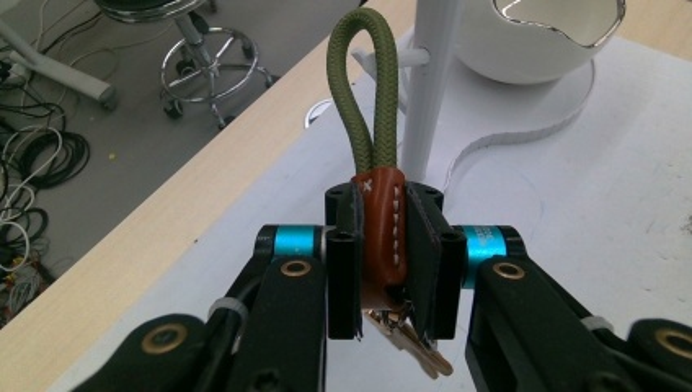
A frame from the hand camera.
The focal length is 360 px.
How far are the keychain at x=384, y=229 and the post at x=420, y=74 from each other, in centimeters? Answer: Approx. 11.4 cm.
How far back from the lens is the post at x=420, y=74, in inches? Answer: Approx. 7.2 in.
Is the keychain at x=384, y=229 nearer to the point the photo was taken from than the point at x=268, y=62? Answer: Yep.
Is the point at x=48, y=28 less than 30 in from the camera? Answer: Nope.
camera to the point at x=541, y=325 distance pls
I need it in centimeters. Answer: Approx. 5.7 cm.
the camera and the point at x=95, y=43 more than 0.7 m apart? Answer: Yep.
